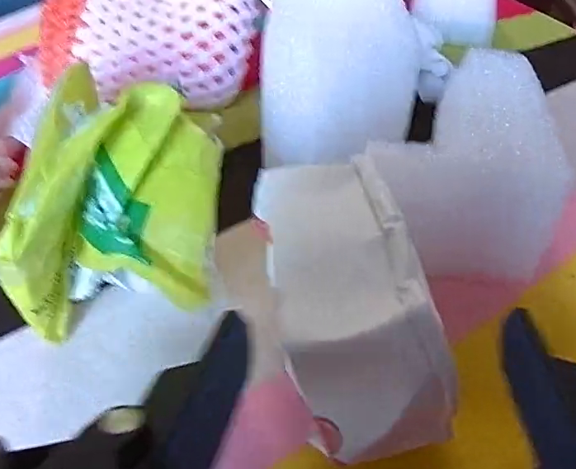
Could you tell me how far apart pixel column 425, row 461 and pixel column 93, row 136 really are?
Answer: 12 cm
What's the 3D distance pixel column 422, row 376 to pixel column 348, row 168?
Answer: 5 cm
Q: distance between pixel column 400, row 465 and pixel column 31, row 267?
Answer: 11 cm
How far is pixel column 93, row 136 beyond pixel column 422, row 376 as seen from the camera?
Answer: 3 cm
